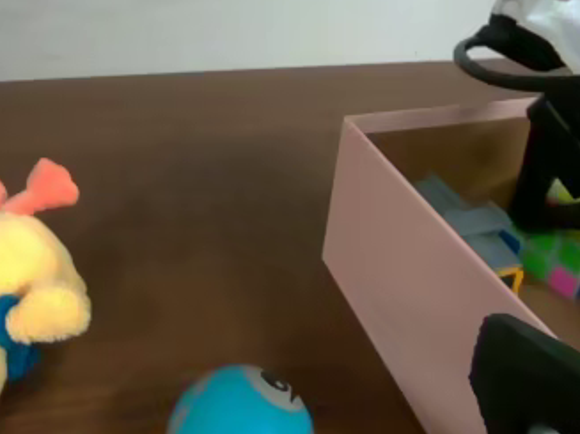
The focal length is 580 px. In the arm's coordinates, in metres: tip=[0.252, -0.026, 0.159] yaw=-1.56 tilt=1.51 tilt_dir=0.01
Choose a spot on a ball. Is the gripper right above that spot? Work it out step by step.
Ball: pixel (242, 418)
Where the gripper would land: below the image
Offset right in the image ≈ 0.016 m
Offset up in the image ≈ 0.066 m
Image right, in the arm's axes = (cos(yaw), sin(yaw)) = (cos(-1.56), sin(-1.56)) = (0.011, -1.000)
Image up, in the arm's axes = (-sin(yaw), cos(yaw)) = (1.000, 0.011)
Move = offset right * image right + offset up * image up = 0.016 * (0.011, -1.000) + 0.066 * (1.000, 0.011) = (0.066, -0.015) m
Target = tip + move = (0.252, -0.026) + (0.066, -0.015) = (0.318, -0.041) m
Distance to move = sqrt(0.066^2 + (-0.015)^2) = 0.068 m
Lined up (within 0.02 m)? 0.068 >= 0.02, so no
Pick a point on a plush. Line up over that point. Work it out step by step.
Plush: pixel (4, 294)
Where the gripper would land: below the image
Offset right in the image ≈ -0.092 m
Offset up in the image ≈ 0.133 m
Image right, in the arm's axes = (cos(yaw), sin(yaw)) = (cos(-1.56), sin(-1.56)) = (0.011, -1.000)
Image up, in the arm's axes = (-sin(yaw), cos(yaw)) = (1.000, 0.011)
Move = offset right * image right + offset up * image up = -0.092 * (0.011, -1.000) + 0.133 * (1.000, 0.011) = (0.132, 0.093) m
Target = tip + move = (0.252, -0.026) + (0.132, 0.093) = (0.384, 0.067) m
Distance to move = sqrt(0.132^2 + 0.093^2) = 0.161 m
Lined up before moving (within 0.02 m)? 0.161 >= 0.02, so no
